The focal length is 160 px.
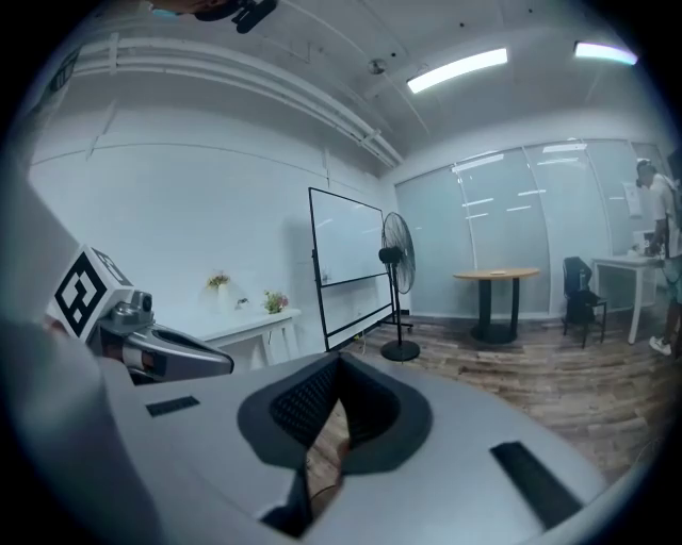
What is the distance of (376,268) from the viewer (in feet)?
6.591

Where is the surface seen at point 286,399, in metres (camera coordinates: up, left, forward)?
(-0.057, 0.026, 0.060)

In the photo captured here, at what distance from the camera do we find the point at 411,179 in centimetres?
249.9

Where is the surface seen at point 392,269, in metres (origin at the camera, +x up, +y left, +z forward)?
(0.049, -0.492, 1.582)

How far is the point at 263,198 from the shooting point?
1.323 metres

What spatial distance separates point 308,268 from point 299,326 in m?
0.588

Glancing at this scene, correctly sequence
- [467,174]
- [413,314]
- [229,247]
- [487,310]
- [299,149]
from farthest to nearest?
1. [413,314]
2. [467,174]
3. [299,149]
4. [487,310]
5. [229,247]

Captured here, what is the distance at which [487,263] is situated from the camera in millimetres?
1877

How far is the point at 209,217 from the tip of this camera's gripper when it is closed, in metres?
1.444

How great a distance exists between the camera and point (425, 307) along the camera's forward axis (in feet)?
8.521

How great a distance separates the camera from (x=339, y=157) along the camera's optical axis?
2.146 metres

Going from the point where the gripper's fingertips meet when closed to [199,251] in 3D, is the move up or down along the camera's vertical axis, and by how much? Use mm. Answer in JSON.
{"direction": "up", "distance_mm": 222}

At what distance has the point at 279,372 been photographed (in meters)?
0.080

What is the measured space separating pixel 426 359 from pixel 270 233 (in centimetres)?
191.9

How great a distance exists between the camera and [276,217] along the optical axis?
1414mm

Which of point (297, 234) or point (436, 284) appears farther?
point (436, 284)

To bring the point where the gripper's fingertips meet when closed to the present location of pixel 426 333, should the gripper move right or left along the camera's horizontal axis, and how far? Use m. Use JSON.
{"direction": "right", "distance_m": 1.107}

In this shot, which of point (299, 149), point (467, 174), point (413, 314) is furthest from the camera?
point (413, 314)

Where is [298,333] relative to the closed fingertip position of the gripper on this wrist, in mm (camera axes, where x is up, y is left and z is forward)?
(-530, 435, 1402)

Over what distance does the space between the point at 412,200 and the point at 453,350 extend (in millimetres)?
2387

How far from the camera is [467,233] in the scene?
2.034 metres

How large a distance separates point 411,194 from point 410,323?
2.198 metres

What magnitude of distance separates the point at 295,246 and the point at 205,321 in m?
1.030

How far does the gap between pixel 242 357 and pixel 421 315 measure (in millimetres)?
2679

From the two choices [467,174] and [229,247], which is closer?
[229,247]

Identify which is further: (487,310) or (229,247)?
(487,310)

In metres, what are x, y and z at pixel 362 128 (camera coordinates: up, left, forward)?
(1.960, -0.255, 1.708)
